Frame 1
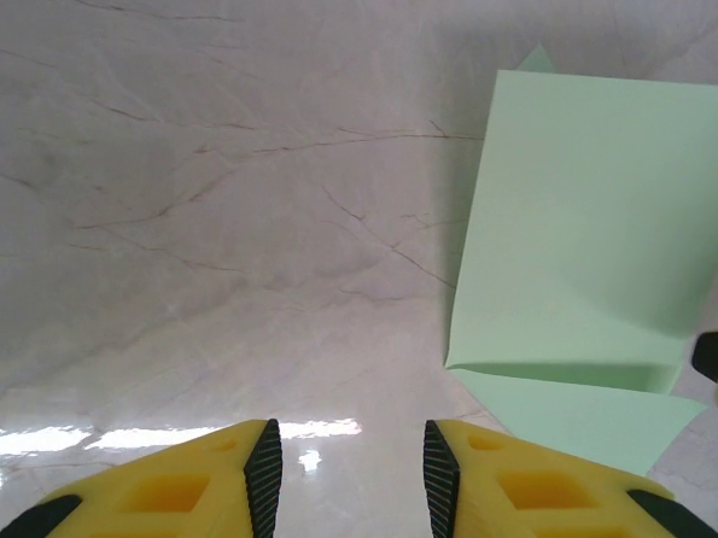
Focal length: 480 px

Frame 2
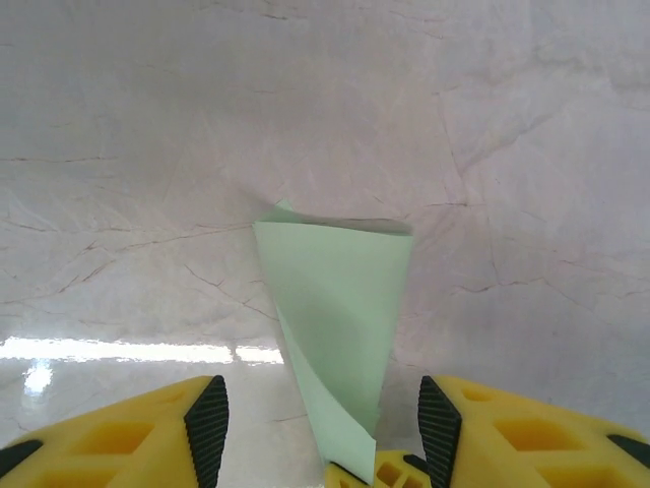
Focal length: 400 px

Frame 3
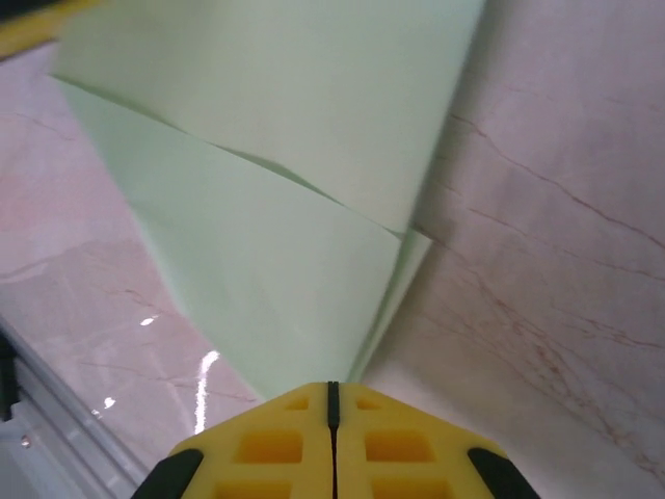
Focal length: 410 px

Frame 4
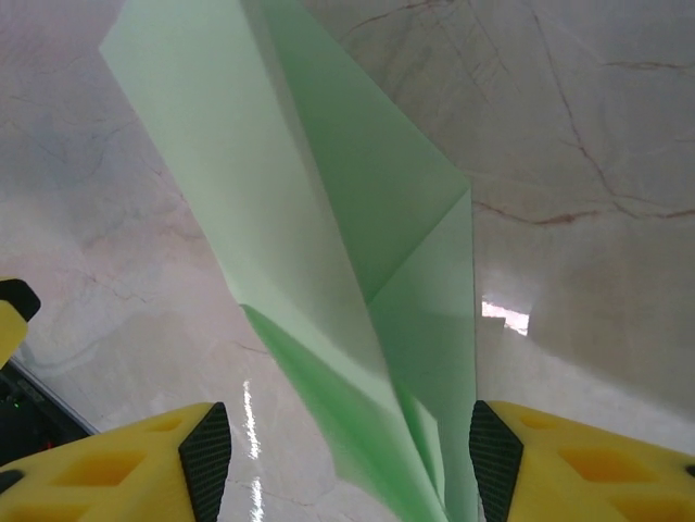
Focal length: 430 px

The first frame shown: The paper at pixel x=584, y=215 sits 6.2 in from the camera.
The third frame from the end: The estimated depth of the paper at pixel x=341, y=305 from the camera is 7.6 in.
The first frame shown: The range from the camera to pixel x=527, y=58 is 6.4 in.
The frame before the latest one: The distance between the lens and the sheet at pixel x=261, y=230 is 4.5 in.
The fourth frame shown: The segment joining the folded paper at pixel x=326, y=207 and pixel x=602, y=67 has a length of 2.9 in.
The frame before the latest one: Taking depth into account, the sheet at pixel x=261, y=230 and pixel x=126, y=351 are 4.7 in apart.
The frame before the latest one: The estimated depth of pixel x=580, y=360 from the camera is 3.1 in.
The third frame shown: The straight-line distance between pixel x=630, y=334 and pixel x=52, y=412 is 12.8 in.
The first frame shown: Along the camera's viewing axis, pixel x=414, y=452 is 6.6 in out.
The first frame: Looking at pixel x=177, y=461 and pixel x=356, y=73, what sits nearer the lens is pixel x=177, y=461.
